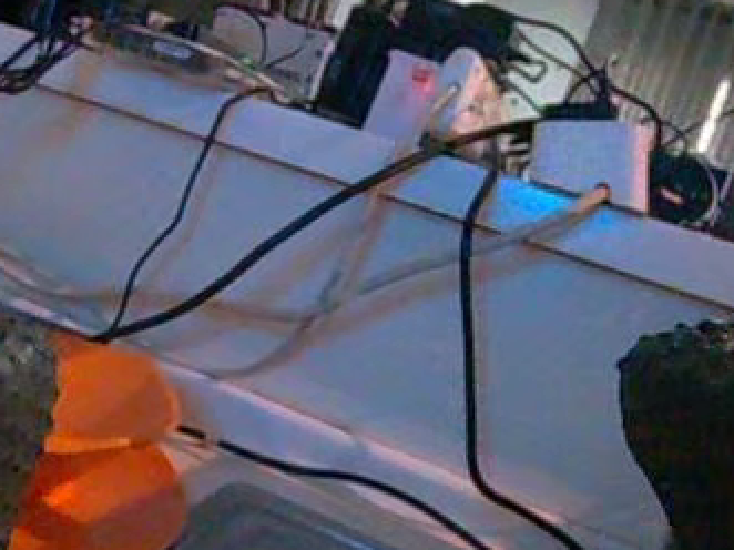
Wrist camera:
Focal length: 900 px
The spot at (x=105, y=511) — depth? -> It's about 46 centimetres away.
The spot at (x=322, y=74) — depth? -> It's about 66 centimetres away.
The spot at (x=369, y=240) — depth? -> It's about 58 centimetres away.
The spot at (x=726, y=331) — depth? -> It's about 10 centimetres away.
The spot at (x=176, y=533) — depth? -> It's about 46 centimetres away.
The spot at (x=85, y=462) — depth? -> It's about 43 centimetres away.
